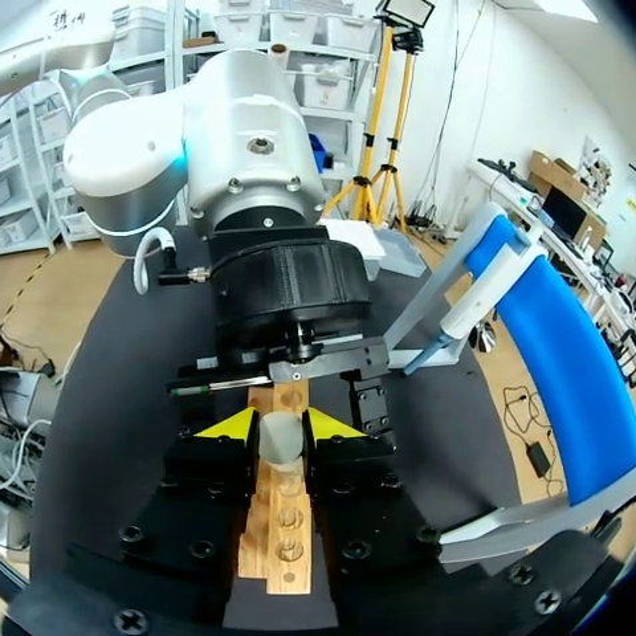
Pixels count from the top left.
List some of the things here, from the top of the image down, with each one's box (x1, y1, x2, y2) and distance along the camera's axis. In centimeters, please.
- yellow tripod: [323, 26, 394, 223]; 172.3 cm
- yellow tripod: [371, 52, 416, 232]; 167.1 cm
- white storage bin: [302, 62, 351, 110]; 119.9 cm
- white storage bin: [61, 212, 99, 238]; 171.0 cm
- white plastic box: [319, 219, 386, 281]; 52.7 cm

